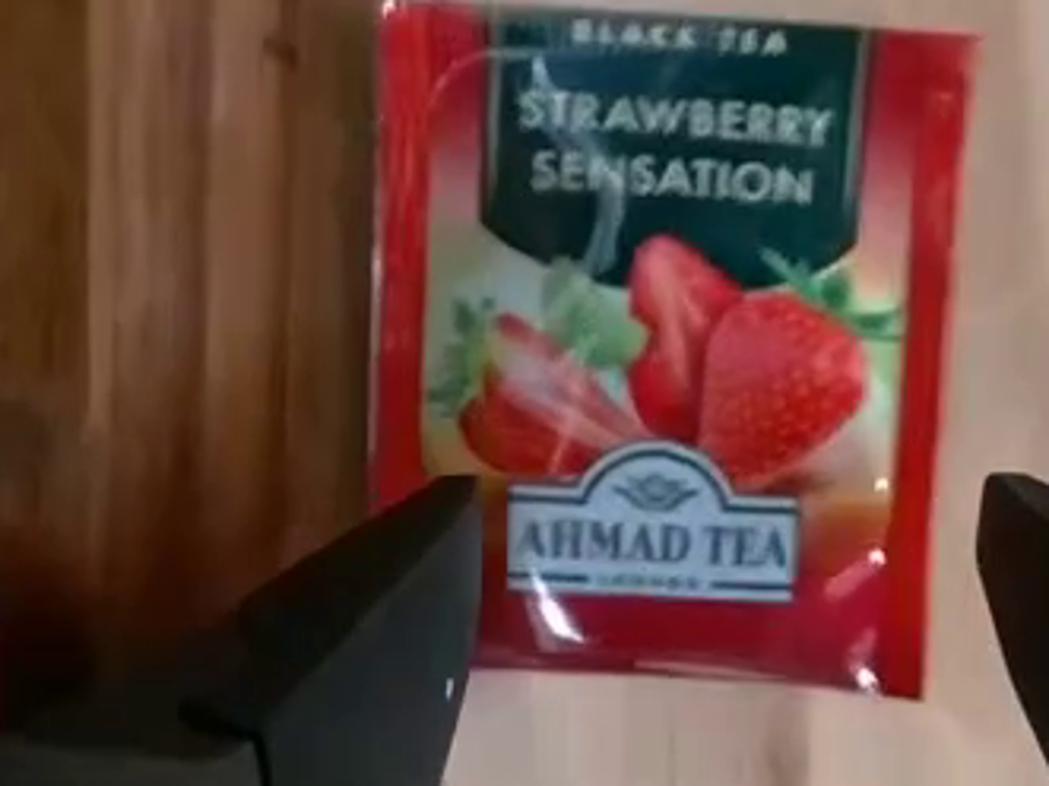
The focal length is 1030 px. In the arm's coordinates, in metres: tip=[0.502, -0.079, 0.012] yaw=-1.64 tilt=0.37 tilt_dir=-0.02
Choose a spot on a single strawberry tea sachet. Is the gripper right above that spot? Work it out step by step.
Single strawberry tea sachet: at (667, 343)
Going straight down, the gripper lands at: (753, 511)
Gap right in the picture ~ -0.009 m
Gap up in the picture ~ 0.017 m
Picture right, in the arm's axes = (cos(yaw), sin(yaw)) = (cos(-1.64), sin(-1.64)) = (-0.069, -0.998)
Picture up, in the arm's axes = (-sin(yaw), cos(yaw)) = (0.998, -0.069)
Move = gap right * picture right + gap up * picture up = -0.009 * (-0.069, -0.998) + 0.017 * (0.998, -0.069) = (0.018, 0.008) m
Goal = tip + move = (0.502, -0.079) + (0.018, 0.008) = (0.520, -0.071) m
Length of the move = sqrt(0.018**2 + 0.008**2) = 0.01970 m
Lined up (within 0.02 m)? 0.01970 < 0.02, so yes
